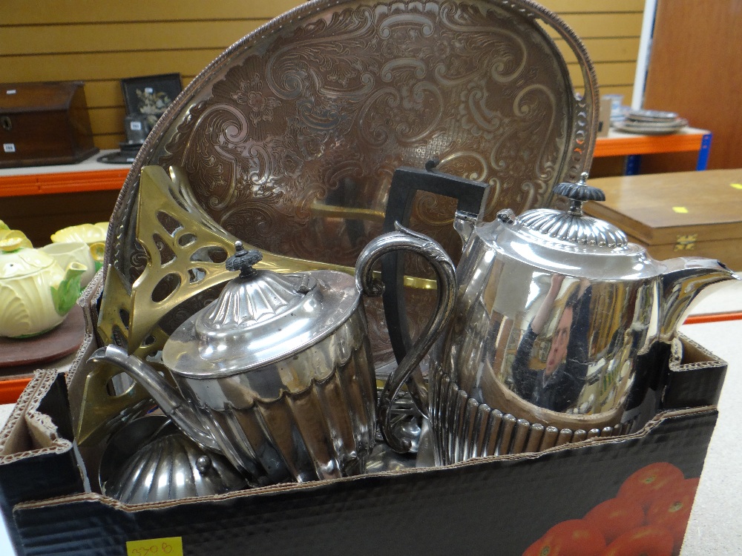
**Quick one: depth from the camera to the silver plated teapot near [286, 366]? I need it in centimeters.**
46.6 cm

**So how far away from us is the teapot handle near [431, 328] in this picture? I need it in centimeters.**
51.6 cm

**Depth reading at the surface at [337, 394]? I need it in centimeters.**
50.0 cm

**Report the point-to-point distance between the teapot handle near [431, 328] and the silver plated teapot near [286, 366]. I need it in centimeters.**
10.5 cm

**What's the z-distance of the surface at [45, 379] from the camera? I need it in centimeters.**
49.1 cm

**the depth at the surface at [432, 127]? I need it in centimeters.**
64.2 cm

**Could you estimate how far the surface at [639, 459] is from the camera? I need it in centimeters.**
48.9 cm

